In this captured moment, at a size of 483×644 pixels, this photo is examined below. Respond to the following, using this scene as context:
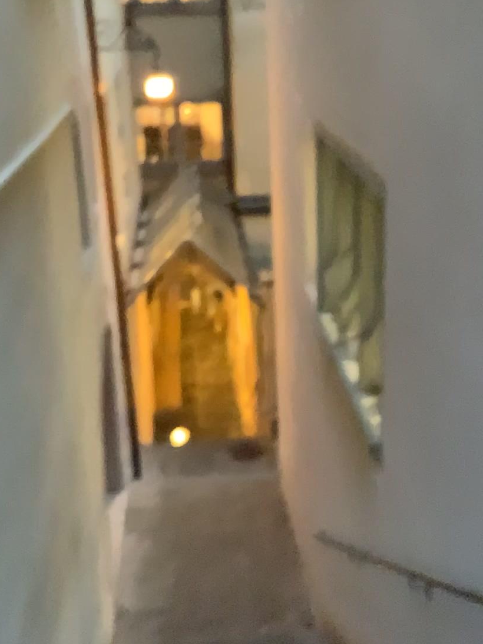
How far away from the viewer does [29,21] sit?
14.7 feet

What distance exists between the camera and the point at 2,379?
3333mm

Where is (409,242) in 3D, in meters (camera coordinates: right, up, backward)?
(0.67, 0.32, -3.81)

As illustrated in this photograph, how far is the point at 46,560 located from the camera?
4095 mm

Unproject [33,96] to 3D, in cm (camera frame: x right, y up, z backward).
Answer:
(-94, 102, -444)

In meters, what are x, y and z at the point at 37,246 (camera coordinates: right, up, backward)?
(-0.90, 0.33, -4.33)

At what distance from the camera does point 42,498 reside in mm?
4087

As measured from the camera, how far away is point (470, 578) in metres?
3.28

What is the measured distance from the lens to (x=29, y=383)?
3.93 m

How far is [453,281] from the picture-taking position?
3.29 meters

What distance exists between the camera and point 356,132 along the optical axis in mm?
4809

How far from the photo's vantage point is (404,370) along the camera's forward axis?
3948 millimetres
